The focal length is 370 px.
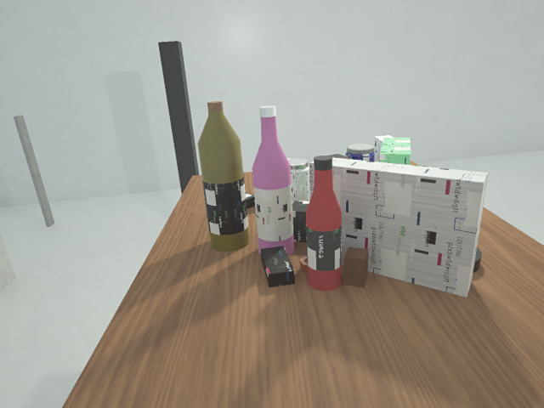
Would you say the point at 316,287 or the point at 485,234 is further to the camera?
the point at 485,234

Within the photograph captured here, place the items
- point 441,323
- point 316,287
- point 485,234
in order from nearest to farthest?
point 441,323 < point 316,287 < point 485,234

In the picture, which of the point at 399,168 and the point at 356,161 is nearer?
the point at 399,168

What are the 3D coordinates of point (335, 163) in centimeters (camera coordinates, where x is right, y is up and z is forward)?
(11.6, 7.4, 68.1)

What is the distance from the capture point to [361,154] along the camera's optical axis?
3.614 ft

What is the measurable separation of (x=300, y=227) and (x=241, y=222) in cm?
12.9

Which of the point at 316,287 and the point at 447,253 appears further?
the point at 316,287

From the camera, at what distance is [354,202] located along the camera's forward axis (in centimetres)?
66.9

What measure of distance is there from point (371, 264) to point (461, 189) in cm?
21.2

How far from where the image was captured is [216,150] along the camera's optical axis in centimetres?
72.8

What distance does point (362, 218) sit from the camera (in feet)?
2.198

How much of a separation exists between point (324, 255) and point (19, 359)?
6.388ft

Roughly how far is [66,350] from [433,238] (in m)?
1.961

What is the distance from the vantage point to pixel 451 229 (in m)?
0.586

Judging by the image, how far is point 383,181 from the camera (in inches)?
24.57

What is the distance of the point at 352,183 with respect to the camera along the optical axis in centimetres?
65.8

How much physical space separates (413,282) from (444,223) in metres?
0.128

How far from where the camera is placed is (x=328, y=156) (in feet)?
1.966

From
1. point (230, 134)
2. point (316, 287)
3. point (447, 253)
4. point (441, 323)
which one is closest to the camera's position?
point (441, 323)

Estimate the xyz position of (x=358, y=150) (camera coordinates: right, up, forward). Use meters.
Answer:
(0.255, 0.157, 1.099)

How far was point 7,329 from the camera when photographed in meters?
2.083

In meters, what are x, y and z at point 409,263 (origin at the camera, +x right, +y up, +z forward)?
(0.239, -0.104, 0.647)

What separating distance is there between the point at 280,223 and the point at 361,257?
0.179 meters
